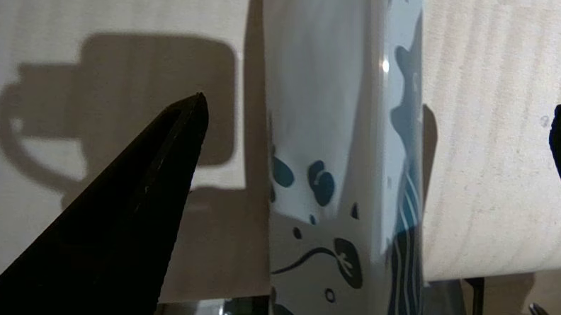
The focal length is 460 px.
**Of the two, the spot at <491, 186> and the spot at <105, 65>, which is closest to the camera? Reply in plain English.**
From the camera's viewpoint, the closer of the spot at <491, 186> and the spot at <105, 65> is the spot at <105, 65>.

**Is the spot at <18, 229> in excess of 11 cm from the lens?**
Yes

**Tell me: the spot at <78, 97> or the spot at <512, 212>, which is nearer the camera? Reply in plain English.**
Of the spot at <78, 97> and the spot at <512, 212>, nearest the camera position is the spot at <78, 97>.

**How far does the camera sit from the spot at <71, 93>? Reply in plain English.**
The spot at <71, 93> has a depth from the camera of 16.1 cm.

**Next, the distance between the spot at <18, 229> and the spot at <78, 97>. Reply in plain English.**
Measured point to point, the spot at <18, 229> and the spot at <78, 97> are 4.8 cm apart.

**How far is the spot at <520, 53> from where the picture was taken? Reply in plain English.**
Relative to the camera, the spot at <520, 53> sits at a depth of 18.4 cm.

